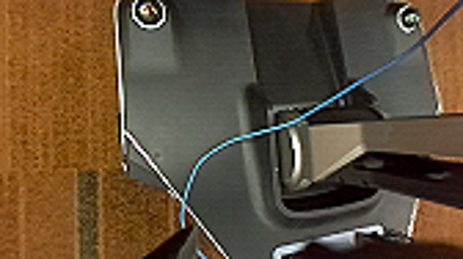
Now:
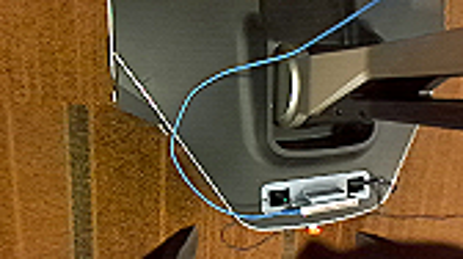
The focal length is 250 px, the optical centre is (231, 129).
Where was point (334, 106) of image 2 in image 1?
[336, 174]
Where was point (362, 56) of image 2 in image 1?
[357, 131]
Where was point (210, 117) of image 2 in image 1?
[217, 183]
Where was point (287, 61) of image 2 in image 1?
[288, 130]
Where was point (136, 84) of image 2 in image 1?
[145, 157]
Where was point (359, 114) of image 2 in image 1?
[362, 181]
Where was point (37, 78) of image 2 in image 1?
[50, 148]
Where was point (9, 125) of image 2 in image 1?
[20, 195]
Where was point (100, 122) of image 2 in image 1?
[109, 186]
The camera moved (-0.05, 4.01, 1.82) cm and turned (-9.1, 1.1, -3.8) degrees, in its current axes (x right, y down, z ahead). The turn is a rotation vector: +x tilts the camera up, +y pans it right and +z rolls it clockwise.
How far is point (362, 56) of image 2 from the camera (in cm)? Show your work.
Same point in image 1: (357, 131)
Lens distortion: small
Without the rotation = (357, 131) rotated by (9.1, -1.1, 3.8) degrees = (353, 99)
Disparity in y = 99 - 56 = 43 px
Pixels from centre = 99 - 129 = -30 px
Depth = (focal length * move down - pixels from centre * move ahead) / disparity = (250 * 4.01 - (-30) * 1.82) / 43 = (1002.5 - (-54.6)) / 43 = 1057.1 / 43 = 24.6 cm
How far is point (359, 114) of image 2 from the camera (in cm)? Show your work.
Same point in image 1: (362, 181)
Lens distortion: small
Without the rotation = (362, 181) rotated by (9.1, -1.1, 3.8) degrees = (351, 148)
Disparity in y = 148 - 114 = 34 px
Pixels from centre = 148 - 129 = 19 px
Depth = (focal length * move down - pixels from centre * move ahead) / disparity = (250 * 4.01 - 19 * 1.82) / 34 = (1002.5 - 34.58) / 34 = 967.92 / 34 = 28.5 cm
